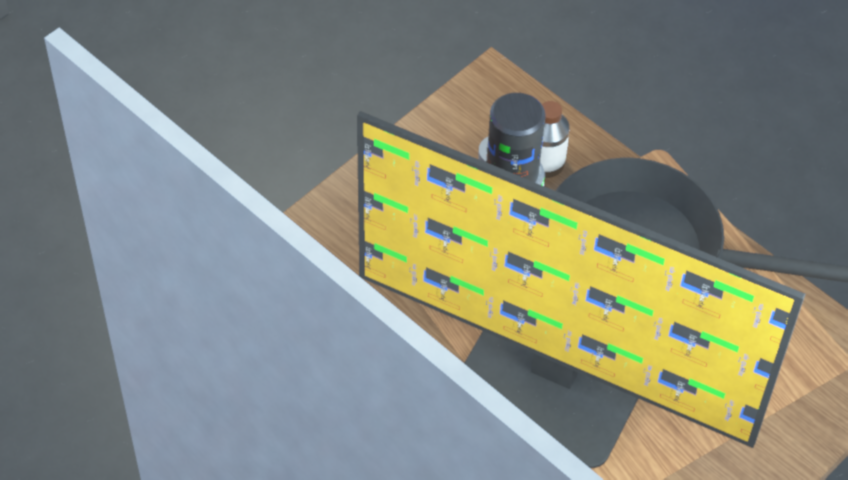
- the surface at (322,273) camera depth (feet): 6
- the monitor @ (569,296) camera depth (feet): 7
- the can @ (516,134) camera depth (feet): 7
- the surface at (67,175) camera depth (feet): 11
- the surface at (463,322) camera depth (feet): 8
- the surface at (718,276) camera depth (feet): 7
